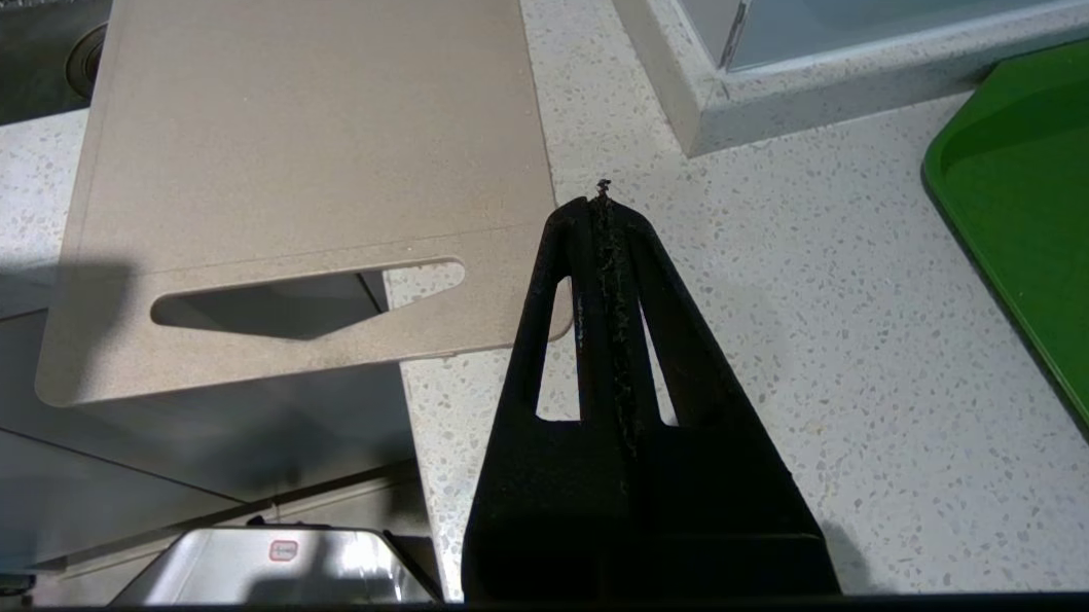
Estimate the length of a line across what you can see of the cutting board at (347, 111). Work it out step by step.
True size ≈ 24.9 cm
Opposite edges: (84, 145), (534, 87)
Apparent size = √((534 − 84)² + (145 − 87)²) = 454 px
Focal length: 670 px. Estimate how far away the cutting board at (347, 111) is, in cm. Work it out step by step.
Distance from the camera = focal length × true size ÷ apparent size = 670 × 24.9 ÷ 454 = 36.7 cm
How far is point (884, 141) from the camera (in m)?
0.356
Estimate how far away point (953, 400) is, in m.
0.291
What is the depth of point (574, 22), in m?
0.399
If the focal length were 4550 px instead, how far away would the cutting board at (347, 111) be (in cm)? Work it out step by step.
Distance from the camera = focal length × true size ÷ apparent size = 4550 × 24.9 ÷ 454 = 249.5 cm
